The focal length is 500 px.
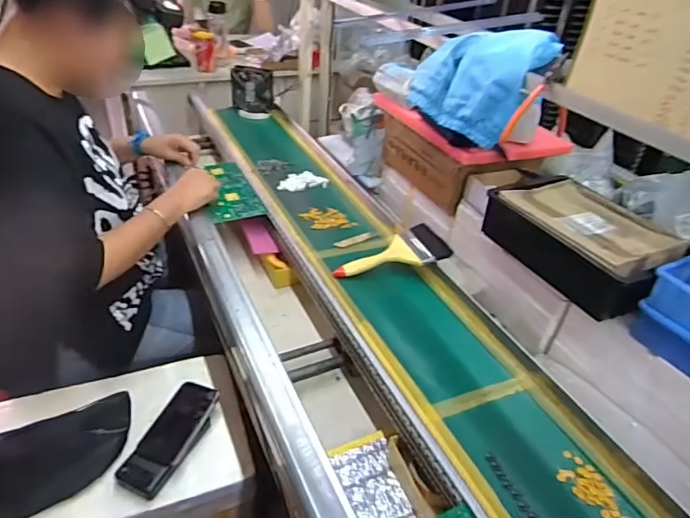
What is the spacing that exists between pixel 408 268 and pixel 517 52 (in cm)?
42.1

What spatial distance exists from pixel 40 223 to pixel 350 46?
1.340 meters

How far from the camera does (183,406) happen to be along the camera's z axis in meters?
0.855

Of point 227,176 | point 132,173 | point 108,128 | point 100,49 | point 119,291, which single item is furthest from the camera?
point 108,128

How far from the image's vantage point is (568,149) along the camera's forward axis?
95.9 cm

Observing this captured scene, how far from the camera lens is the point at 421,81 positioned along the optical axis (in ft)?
3.046

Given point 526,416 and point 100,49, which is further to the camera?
point 100,49

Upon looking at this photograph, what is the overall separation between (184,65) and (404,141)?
105.0 cm

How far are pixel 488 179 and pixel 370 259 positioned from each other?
1.014 feet

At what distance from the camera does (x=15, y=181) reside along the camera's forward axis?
2.649 ft

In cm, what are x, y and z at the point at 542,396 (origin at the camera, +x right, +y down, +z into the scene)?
(27.8, 19.4, 69.7)

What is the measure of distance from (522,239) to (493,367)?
0.225 m

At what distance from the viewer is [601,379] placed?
2.499 ft

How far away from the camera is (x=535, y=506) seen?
0.559 meters

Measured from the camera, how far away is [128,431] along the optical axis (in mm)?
846

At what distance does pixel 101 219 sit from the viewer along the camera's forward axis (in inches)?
36.19

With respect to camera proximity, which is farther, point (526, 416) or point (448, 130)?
point (448, 130)

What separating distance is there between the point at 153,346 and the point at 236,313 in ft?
1.084

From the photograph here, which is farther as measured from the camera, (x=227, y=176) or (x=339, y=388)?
(x=227, y=176)

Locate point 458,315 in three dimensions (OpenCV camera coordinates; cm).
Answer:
(18.9, 9.4, 82.9)

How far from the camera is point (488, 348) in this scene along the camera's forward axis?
77.6 cm

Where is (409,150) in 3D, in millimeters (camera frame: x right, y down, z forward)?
(143, -241, 1103)

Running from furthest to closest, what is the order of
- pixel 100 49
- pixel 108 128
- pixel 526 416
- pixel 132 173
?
pixel 108 128, pixel 132 173, pixel 100 49, pixel 526 416
